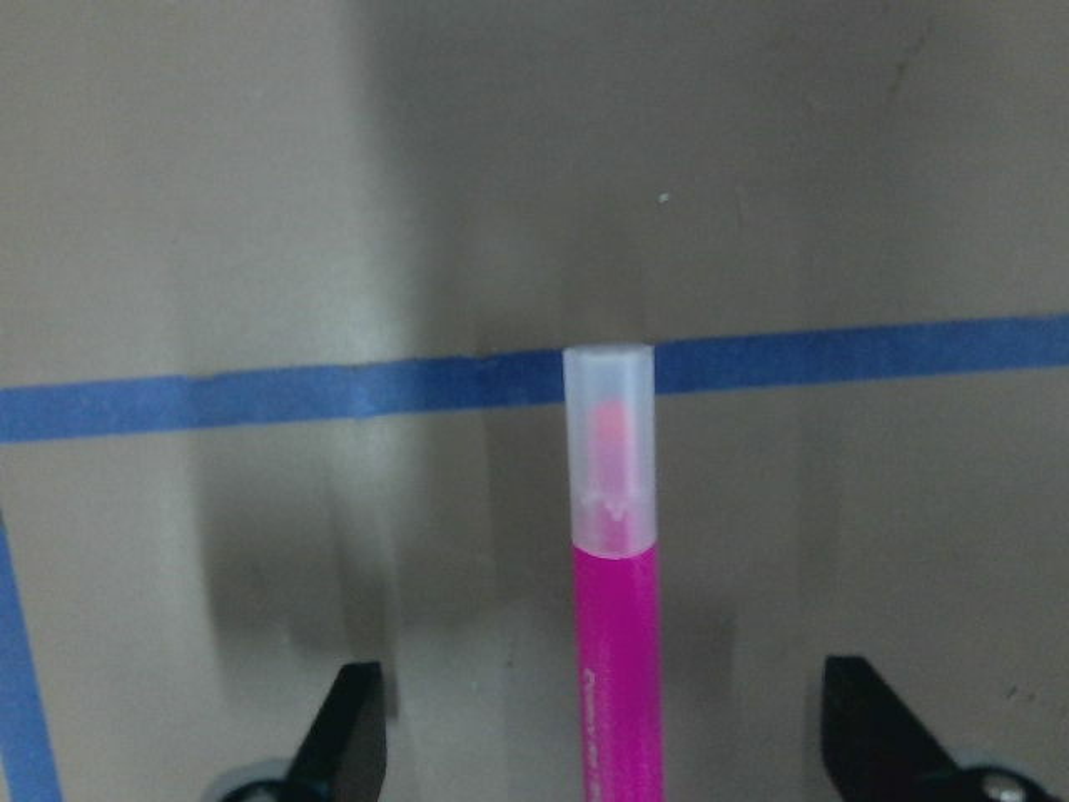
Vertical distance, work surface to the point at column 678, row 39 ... 0.00 m
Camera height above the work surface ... 0.14 m
